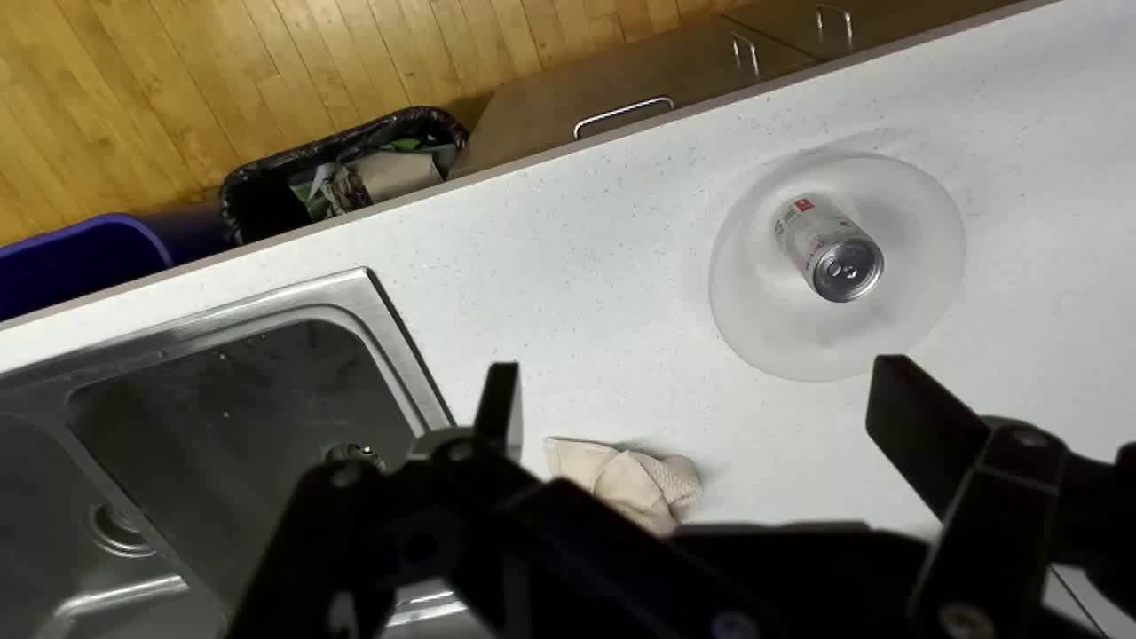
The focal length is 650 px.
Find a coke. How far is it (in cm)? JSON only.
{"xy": [827, 245], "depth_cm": 48.2}
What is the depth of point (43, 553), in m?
0.97
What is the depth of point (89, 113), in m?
1.36
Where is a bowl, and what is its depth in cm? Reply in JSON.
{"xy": [812, 349], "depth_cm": 57.6}
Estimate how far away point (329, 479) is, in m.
0.11
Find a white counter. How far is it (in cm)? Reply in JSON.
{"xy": [568, 284], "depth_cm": 61.2}
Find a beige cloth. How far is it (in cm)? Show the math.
Pixel: (635, 484)
Edge pixels: (574, 438), (692, 508)
Size in pixels = sqrt((692 - 574)^2 + (508 - 438)^2) = 137 px
Real size ≈ 14.8 cm
Distance from the camera = focal length * real size / size in pixels = 650 * 14.8 / 137 = 70.2 cm
